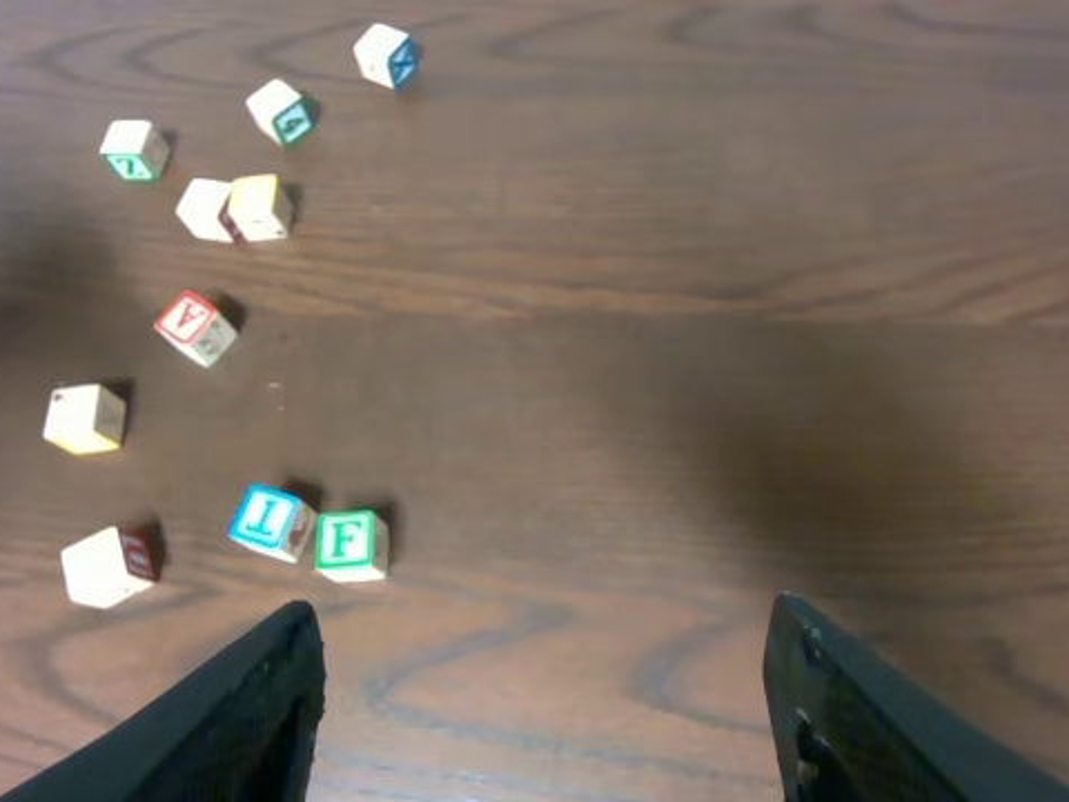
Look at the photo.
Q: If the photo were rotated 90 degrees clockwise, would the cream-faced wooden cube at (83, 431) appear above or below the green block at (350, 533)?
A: Above.
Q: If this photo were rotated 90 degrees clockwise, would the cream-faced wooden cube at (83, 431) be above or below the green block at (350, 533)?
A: Above.
